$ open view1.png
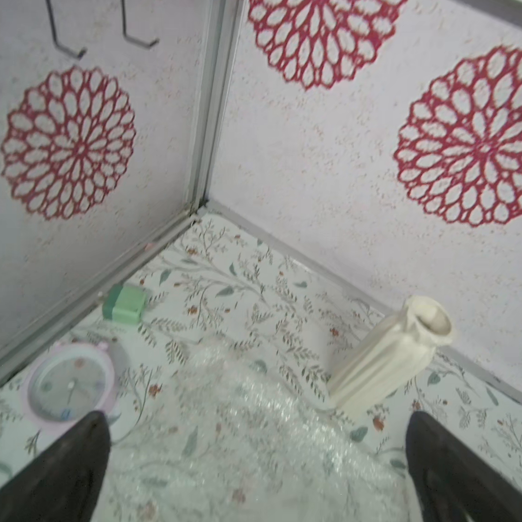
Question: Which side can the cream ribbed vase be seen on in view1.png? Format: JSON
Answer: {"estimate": "right"}

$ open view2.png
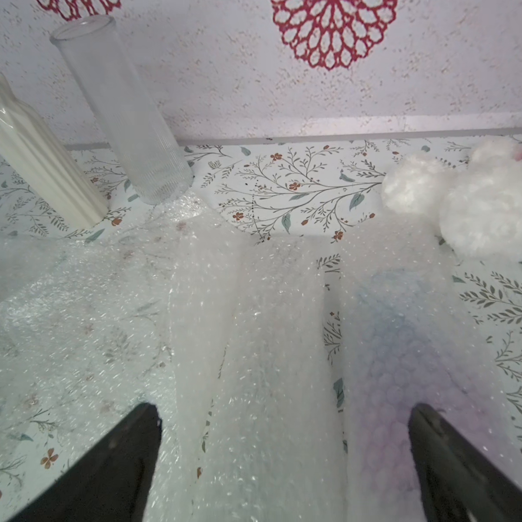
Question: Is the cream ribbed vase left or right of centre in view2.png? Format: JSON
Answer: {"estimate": "left"}

